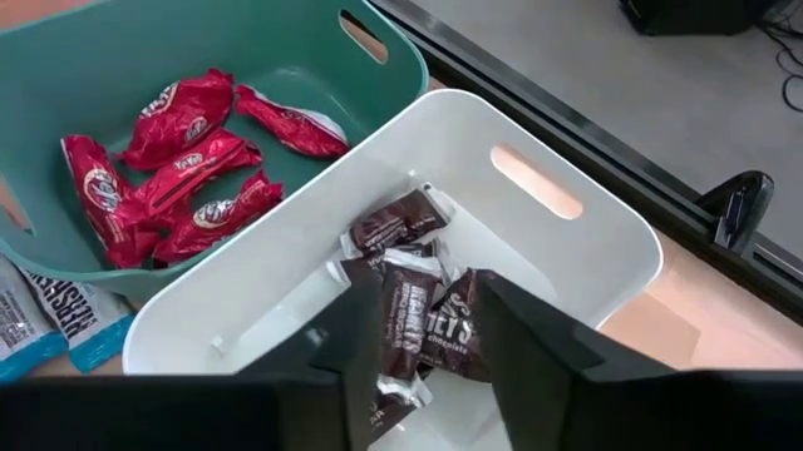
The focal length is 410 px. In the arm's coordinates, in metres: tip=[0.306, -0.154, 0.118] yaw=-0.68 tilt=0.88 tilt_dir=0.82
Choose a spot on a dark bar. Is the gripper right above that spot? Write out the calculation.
Dark bar: pixel (404, 313)
Spot straight below the gripper: (403, 362)
Offset right in the image ≈ 0.000 m
Offset up in the image ≈ 0.023 m
Image right, in the arm's axes = (cos(yaw), sin(yaw)) = (cos(-0.68), sin(-0.68)) = (0.778, -0.629)
Image up, in the arm's axes = (-sin(yaw), cos(yaw)) = (0.629, 0.778)
Move = offset right · image right + offset up · image up = 0.000 · (0.778, -0.629) + 0.023 · (0.629, 0.778) = (0.014, 0.018) m
New position = tip + move = (0.306, -0.154) + (0.014, 0.018) = (0.320, -0.136) m
Distance to move = √(0.014² + 0.018²) = 0.023 m
Lined up (within 0.02 m)? 0.023 ≥ 0.02, so no
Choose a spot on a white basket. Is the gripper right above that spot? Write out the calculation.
White basket: pixel (565, 188)
Spot straight below the gripper: (403, 362)
Offset right in the image ≈ 0.080 m
Offset up in the image ≈ 0.082 m
Image right, in the arm's axes = (cos(yaw), sin(yaw)) = (cos(-0.68), sin(-0.68)) = (0.778, -0.629)
Image up, in the arm's axes = (-sin(yaw), cos(yaw)) = (0.629, 0.778)
Move = offset right · image right + offset up · image up = 0.080 · (0.778, -0.629) + 0.082 · (0.629, 0.778) = (0.114, 0.013) m
New position = tip + move = (0.306, -0.154) + (0.114, 0.013) = (0.420, -0.141) m
Distance to move = √(0.114² + 0.013²) = 0.115 m
Lined up (within 0.02 m)? 0.115 ≥ 0.02, so no
